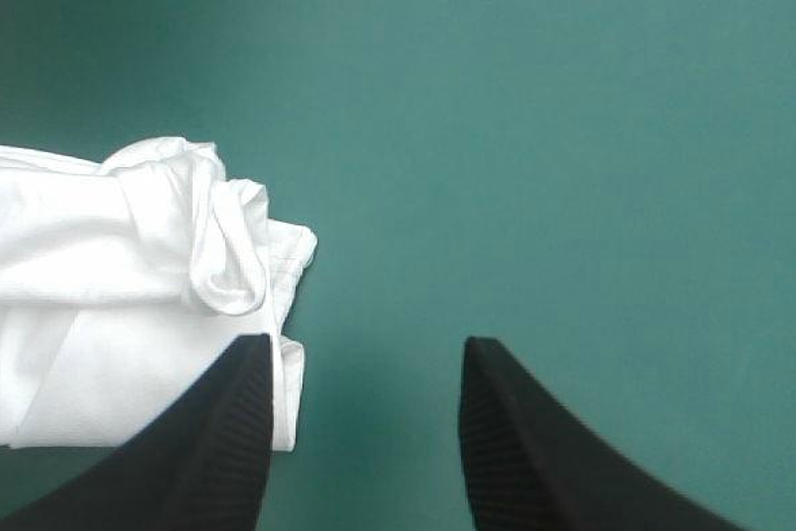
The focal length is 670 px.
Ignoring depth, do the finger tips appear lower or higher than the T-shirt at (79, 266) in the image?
lower
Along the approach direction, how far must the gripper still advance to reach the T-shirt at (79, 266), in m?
0.160
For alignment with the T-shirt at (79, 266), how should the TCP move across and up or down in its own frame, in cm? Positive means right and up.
(-12.3, -5.4)
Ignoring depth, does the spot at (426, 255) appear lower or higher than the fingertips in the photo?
higher
